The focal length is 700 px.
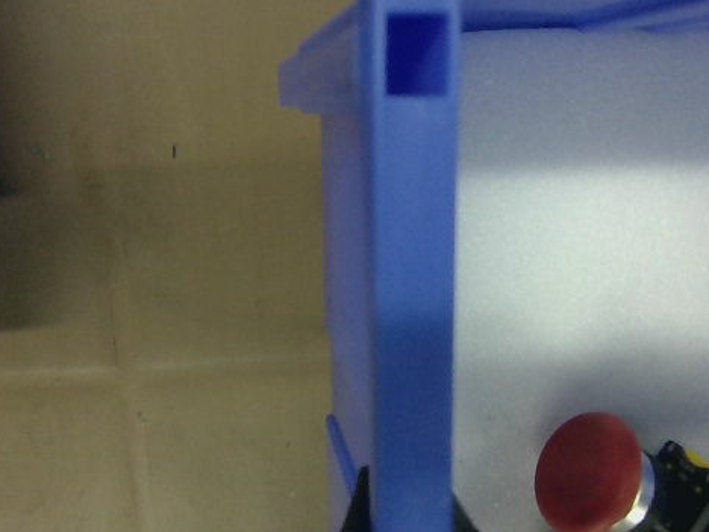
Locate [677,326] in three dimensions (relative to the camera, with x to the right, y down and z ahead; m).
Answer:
(0.105, 0.020, 0.227)

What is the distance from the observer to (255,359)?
0.36 metres

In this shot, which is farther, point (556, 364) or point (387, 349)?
point (556, 364)

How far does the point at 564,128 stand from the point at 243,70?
0.554 ft

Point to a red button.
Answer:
(588, 476)

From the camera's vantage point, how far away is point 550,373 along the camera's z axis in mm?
223

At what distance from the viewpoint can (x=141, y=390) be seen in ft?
1.18

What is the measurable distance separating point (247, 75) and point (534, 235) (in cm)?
17.0

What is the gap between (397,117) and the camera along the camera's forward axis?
81 mm

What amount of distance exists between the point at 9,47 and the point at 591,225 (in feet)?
0.84

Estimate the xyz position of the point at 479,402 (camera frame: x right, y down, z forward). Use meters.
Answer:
(0.039, 0.043, 0.220)

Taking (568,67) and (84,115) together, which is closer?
(568,67)

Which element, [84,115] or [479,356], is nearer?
[479,356]

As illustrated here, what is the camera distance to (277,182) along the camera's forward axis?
0.34m

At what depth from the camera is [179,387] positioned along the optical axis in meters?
0.36

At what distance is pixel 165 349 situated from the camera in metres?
0.35

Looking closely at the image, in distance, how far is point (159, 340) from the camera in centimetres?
35.4

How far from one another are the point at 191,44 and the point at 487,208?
177 mm
